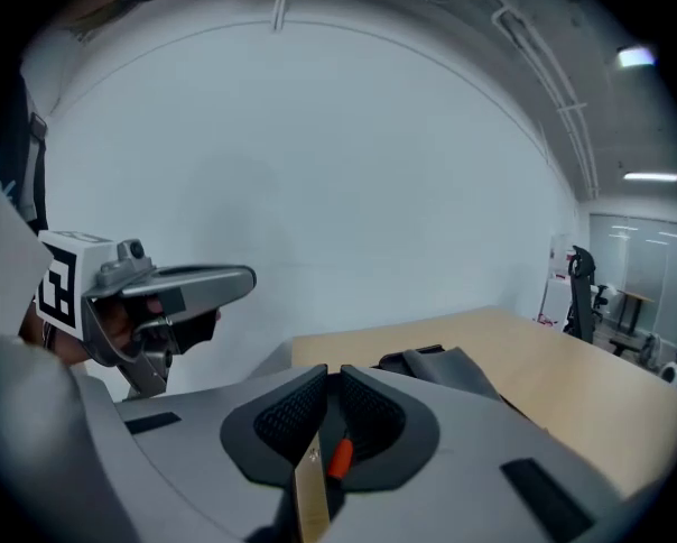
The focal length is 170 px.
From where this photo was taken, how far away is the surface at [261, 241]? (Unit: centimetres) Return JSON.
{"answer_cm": 45.4}
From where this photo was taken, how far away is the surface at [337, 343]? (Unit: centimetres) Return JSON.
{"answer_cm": 50.0}
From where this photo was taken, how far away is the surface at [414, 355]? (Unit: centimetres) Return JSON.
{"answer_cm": 24.8}
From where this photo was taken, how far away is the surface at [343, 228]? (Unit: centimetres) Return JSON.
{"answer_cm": 50.0}
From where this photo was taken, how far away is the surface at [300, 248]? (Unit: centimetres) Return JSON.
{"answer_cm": 48.3}
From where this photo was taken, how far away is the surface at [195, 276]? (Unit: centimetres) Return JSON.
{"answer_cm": 10.6}
